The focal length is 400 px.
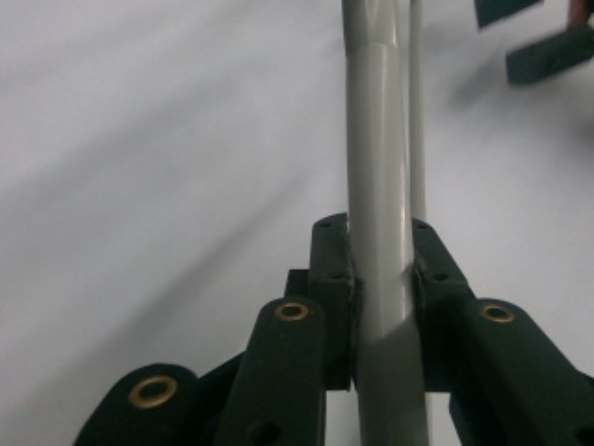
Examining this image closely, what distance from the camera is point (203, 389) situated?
0.209 feet

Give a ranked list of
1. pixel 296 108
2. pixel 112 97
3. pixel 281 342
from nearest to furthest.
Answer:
1. pixel 281 342
2. pixel 112 97
3. pixel 296 108

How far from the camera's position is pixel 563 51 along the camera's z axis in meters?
0.190

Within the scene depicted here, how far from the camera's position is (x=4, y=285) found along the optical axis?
15.0 centimetres

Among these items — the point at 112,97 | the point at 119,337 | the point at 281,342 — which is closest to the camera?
the point at 281,342

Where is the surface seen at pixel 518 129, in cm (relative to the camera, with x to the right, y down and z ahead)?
(14.8, -6.3, 25.5)

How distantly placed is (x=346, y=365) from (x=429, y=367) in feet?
0.056

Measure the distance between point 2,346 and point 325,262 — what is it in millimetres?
121

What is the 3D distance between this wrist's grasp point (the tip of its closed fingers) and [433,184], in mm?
122

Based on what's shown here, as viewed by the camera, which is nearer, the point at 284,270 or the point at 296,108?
the point at 284,270

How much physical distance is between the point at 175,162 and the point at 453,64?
202 mm

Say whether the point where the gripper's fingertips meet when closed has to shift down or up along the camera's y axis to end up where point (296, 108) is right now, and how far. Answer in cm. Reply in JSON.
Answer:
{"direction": "up", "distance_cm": 6.8}

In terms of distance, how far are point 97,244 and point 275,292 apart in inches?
2.83

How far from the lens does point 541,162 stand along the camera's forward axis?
246mm

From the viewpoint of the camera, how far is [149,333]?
0.152 metres

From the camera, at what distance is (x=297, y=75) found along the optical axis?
23.0 centimetres

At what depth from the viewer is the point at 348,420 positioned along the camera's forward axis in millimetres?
150

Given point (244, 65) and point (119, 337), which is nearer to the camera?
point (119, 337)

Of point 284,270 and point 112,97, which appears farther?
point 112,97

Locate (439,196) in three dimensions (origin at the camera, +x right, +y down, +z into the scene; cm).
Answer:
(7.8, -1.5, 21.4)

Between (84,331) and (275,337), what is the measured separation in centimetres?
10.9

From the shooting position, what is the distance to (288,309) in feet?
0.251

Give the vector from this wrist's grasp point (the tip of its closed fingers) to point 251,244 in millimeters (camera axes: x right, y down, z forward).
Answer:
(-40, 3, 65)

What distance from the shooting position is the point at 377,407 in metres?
0.076

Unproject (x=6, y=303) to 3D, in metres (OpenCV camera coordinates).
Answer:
(-0.100, 0.028, 0.148)

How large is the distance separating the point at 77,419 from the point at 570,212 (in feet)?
0.876

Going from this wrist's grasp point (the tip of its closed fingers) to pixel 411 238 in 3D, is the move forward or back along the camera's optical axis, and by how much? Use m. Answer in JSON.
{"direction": "back", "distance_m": 0.025}
